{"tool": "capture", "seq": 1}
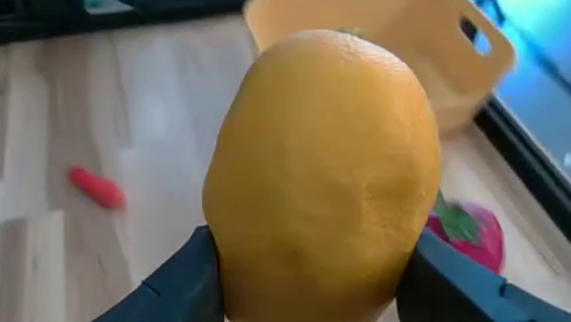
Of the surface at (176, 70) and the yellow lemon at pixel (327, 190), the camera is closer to the yellow lemon at pixel (327, 190).
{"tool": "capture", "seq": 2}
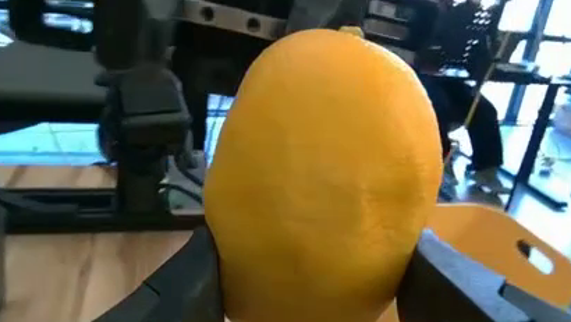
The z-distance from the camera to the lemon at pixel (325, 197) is 8.3 cm.
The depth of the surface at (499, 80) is 241.5 cm.
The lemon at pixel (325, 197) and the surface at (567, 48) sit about 485.0 cm from each other.
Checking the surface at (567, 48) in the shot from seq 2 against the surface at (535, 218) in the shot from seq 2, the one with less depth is the surface at (535, 218) in the shot from seq 2.
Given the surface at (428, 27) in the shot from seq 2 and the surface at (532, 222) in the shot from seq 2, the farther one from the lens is the surface at (532, 222) in the shot from seq 2.
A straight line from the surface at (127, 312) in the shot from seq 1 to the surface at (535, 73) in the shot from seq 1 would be 220.8 cm long.
